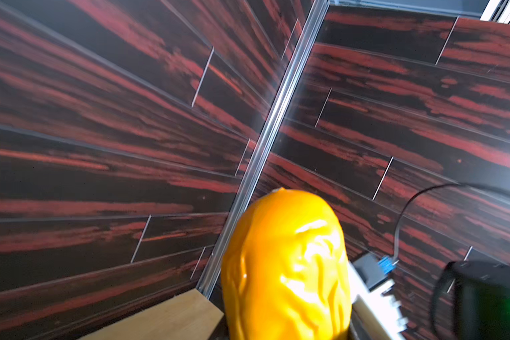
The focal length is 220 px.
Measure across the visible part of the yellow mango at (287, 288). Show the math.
True size ≈ 4.4 cm
Edge pixels: (222, 288), (349, 288)
Apparent size = 349 − 222 = 127 px
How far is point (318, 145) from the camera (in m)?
0.637
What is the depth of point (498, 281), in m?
0.169
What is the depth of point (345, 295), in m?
0.078
